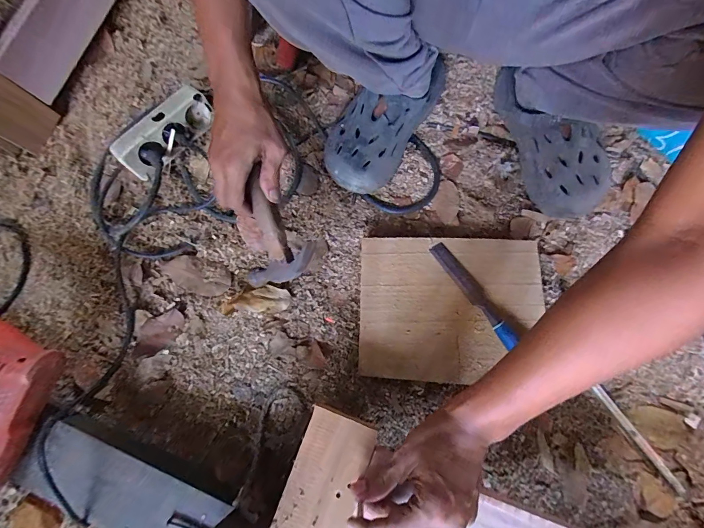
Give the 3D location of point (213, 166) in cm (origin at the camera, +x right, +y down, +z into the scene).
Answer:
(-15.6, -10.9, 38.6)

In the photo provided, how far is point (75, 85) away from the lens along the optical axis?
565 millimetres

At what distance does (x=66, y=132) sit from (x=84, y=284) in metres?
0.251

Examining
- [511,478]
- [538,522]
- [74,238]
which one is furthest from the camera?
[74,238]

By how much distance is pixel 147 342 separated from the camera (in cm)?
48.0

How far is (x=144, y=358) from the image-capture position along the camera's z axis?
474 mm

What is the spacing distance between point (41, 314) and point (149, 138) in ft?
0.983

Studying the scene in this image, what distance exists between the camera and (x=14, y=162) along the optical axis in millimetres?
539

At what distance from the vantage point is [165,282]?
50.3cm

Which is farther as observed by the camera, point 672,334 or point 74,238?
point 74,238

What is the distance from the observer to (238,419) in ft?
1.521

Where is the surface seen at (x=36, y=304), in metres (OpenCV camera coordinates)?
(-0.460, 0.059, 0.501)

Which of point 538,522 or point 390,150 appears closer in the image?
point 538,522

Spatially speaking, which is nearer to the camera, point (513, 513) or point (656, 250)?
point (656, 250)

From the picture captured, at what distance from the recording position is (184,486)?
1.301 ft

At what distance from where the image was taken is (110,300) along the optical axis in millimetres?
497

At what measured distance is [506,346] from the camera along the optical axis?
0.449m

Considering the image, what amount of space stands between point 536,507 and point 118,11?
0.978 metres

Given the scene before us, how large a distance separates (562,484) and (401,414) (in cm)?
22.6

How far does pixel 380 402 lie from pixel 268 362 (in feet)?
0.543

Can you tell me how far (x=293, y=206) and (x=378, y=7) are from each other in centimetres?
31.0

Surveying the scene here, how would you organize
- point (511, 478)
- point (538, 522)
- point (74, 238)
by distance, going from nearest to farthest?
point (538, 522)
point (511, 478)
point (74, 238)

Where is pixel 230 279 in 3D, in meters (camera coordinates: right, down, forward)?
(-0.181, 0.023, 0.515)
